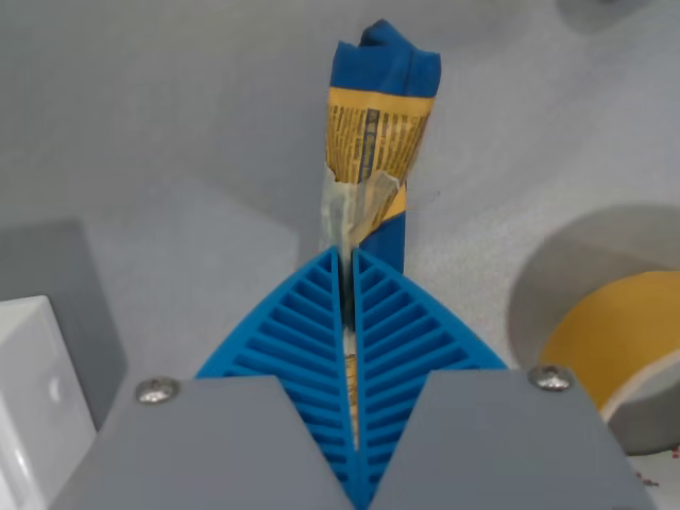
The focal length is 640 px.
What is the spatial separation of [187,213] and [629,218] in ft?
0.515

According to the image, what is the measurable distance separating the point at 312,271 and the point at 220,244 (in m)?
0.082

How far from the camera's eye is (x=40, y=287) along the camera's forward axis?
0.238 meters

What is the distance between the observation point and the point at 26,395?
218 millimetres

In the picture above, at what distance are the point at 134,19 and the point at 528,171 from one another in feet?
0.456

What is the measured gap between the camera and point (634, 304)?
0.702 feet

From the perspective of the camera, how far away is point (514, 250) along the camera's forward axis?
234 mm

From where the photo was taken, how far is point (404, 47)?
0.173 metres

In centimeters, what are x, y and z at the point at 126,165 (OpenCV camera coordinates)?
(-7.4, -3.3, 22.1)

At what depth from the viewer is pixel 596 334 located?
216 mm

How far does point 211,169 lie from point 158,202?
2.3 centimetres

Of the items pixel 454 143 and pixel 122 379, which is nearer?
pixel 454 143

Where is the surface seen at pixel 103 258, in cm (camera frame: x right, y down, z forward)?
(-8.7, -0.1, 23.4)

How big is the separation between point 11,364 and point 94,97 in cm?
9.2

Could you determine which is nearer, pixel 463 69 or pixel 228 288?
pixel 463 69

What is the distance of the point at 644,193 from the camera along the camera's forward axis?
22.7 cm

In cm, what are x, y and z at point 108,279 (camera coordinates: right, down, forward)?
(-8.6, 0.7, 23.7)

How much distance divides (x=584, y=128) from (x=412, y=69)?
77mm

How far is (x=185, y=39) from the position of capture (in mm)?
207

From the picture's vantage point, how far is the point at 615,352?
201mm
